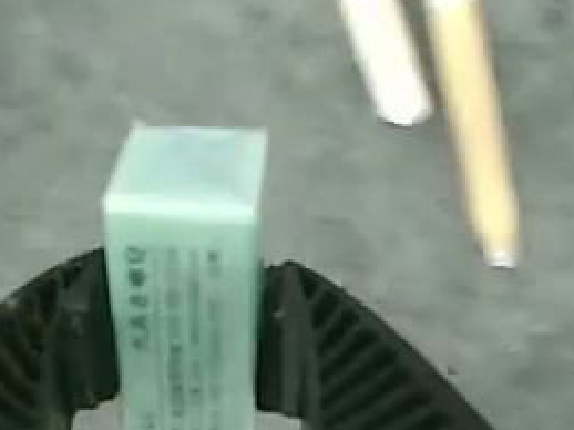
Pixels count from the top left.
Distance from the spot at (78, 397) to the spot at (382, 147) (cm)? A rough figure will do. distance from the spot at (382, 147) to the spot at (78, 397) is roughly 14 cm
Report the point-to-point distance between the spot at (408, 118) and the spot at (56, 167). Answer in cm. A rough figure will do. Measured in 3D, the distance from the spot at (408, 118) to the spot at (56, 167) is 8 cm.
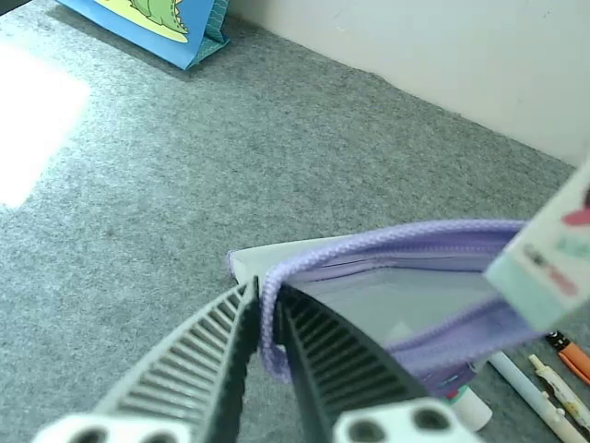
Distance from the spot at (288, 392) to the spot at (277, 351) (cm)? A rough figure will do. distance from the spot at (277, 351) to the spot at (288, 392) is roughly 16 cm
Report the point-to-point distance between the spot at (335, 341) and the spot at (122, 264). Answer in cm. A rough figure will do. Measured in 3D, the distance from the spot at (335, 341) to the spot at (122, 264) is 24 cm.
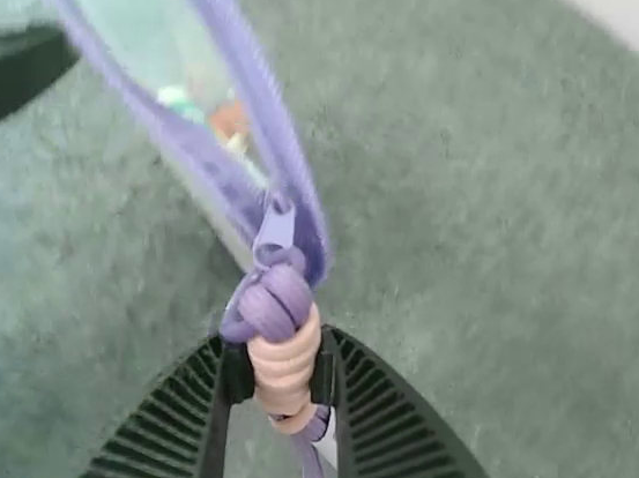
Distance from the spot at (244, 308) to the spot at (622, 37) (cm)? A rough figure will do. distance from the spot at (622, 37) to the spot at (244, 308) is roughly 44 cm
Report the point-to-point distance between the spot at (476, 243) and the spot at (71, 163). Answer in cm. A rough figure will do. Measured in 3D, the distance from the spot at (476, 243) to the spot at (71, 163) is 27 cm.
